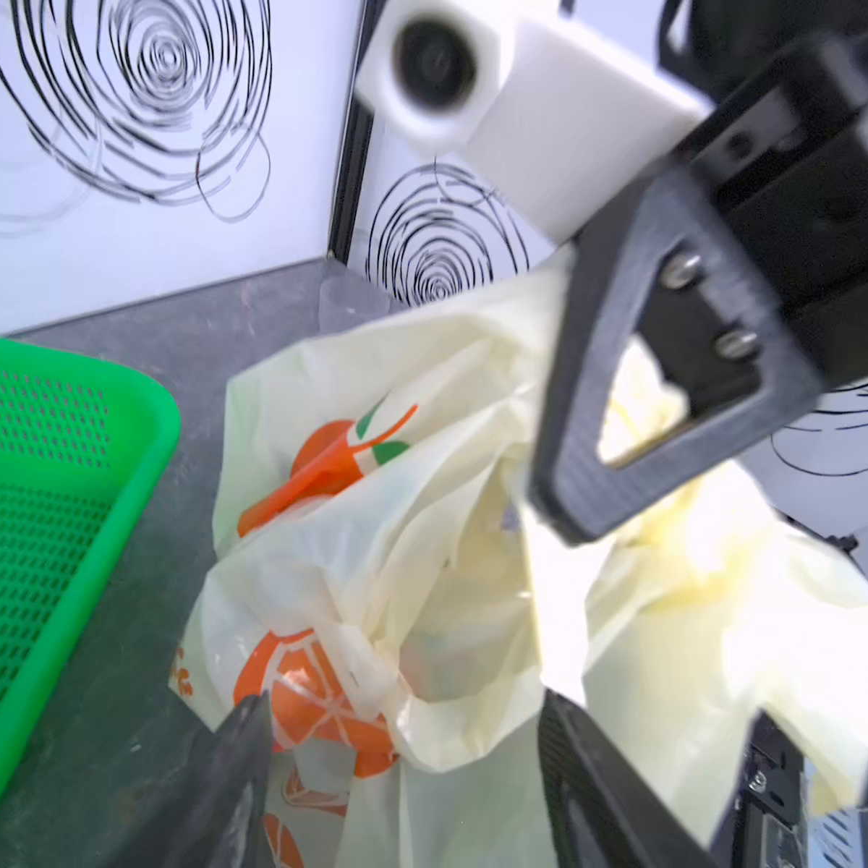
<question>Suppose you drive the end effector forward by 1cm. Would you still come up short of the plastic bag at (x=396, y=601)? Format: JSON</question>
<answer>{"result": true}</answer>
